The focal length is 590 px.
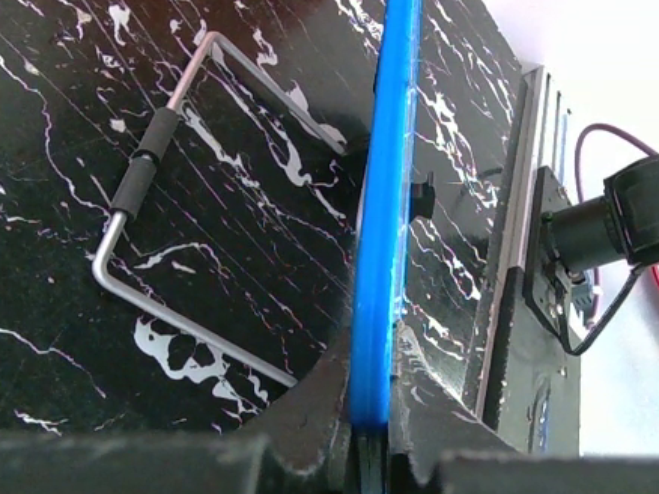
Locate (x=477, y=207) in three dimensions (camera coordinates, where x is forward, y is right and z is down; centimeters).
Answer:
(48.3, 12.4, -3.3)

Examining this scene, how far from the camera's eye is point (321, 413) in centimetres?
9.2

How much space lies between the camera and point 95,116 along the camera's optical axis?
0.828 ft

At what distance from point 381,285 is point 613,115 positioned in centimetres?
78.9

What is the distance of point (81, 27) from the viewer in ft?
0.858

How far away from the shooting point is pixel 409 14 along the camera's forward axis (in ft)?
0.383

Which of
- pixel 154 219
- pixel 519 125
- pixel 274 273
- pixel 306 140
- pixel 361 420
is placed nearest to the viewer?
pixel 361 420

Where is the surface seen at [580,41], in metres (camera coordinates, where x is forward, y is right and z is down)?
(0.707, 0.310, -0.255)

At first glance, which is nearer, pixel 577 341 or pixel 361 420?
pixel 361 420

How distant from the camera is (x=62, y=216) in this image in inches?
8.98

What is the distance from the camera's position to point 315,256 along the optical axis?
32.2 centimetres

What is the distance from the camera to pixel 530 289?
1.562 ft

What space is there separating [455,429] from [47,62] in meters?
0.230

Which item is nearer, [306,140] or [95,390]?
[95,390]

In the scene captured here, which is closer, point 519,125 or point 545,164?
point 545,164

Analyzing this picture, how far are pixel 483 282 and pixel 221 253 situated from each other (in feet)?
0.802

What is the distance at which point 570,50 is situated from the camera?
0.717 meters

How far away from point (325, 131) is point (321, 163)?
24 mm

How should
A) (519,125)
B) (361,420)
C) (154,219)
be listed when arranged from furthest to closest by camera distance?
1. (519,125)
2. (154,219)
3. (361,420)

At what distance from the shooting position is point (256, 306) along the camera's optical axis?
28.2 centimetres

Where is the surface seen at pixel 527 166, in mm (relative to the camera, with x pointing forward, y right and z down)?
(572, 197, -80)

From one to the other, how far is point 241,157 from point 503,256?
27.0 cm

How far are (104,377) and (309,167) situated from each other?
0.170m
